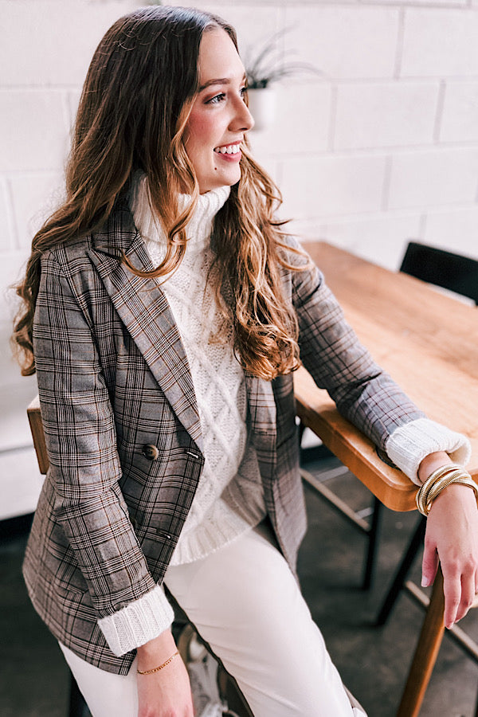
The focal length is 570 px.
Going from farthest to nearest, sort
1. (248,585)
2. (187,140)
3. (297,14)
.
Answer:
(297,14)
(248,585)
(187,140)

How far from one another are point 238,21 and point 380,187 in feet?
2.38

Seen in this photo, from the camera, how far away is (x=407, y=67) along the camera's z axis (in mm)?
1814

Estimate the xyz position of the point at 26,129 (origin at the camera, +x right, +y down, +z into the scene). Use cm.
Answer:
(-54, -58, 144)

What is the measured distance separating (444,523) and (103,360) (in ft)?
1.66

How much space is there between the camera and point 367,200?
6.45ft

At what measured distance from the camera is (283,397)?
0.96 m

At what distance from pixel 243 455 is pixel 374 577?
0.88m

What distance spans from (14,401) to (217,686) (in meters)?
0.95

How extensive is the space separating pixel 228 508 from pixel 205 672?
0.46 metres

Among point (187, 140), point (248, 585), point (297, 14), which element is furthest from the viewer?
point (297, 14)

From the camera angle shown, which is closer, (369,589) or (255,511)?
(255,511)

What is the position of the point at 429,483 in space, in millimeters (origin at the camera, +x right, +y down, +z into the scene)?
(256, 168, 764)

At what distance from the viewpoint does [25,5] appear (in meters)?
1.33

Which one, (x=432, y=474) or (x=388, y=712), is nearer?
(x=432, y=474)

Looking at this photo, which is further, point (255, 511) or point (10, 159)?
point (10, 159)

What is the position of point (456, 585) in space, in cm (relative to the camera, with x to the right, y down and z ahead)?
(29, 30, 75)

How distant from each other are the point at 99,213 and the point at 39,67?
839 millimetres

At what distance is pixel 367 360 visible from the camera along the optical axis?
3.04 ft

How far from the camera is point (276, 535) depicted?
97 cm

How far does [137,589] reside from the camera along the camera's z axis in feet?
2.57

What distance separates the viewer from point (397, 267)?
7.07ft

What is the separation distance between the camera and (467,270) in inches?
56.7
